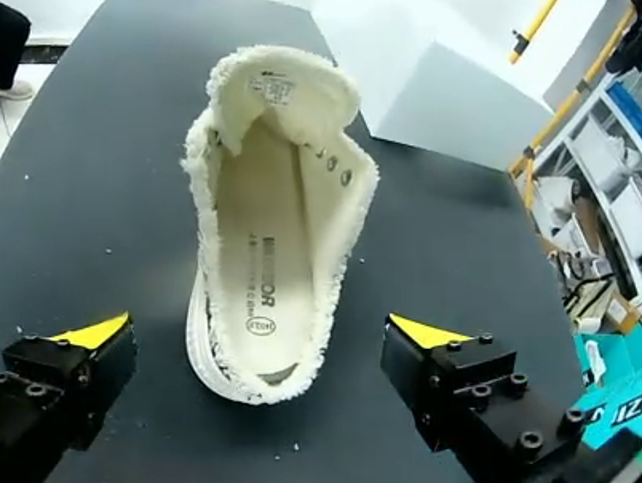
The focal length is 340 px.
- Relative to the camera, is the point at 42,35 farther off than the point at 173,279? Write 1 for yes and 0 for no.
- 1
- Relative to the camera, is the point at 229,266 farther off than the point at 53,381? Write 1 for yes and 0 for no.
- 1
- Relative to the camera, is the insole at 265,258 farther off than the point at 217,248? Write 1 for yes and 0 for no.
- 1
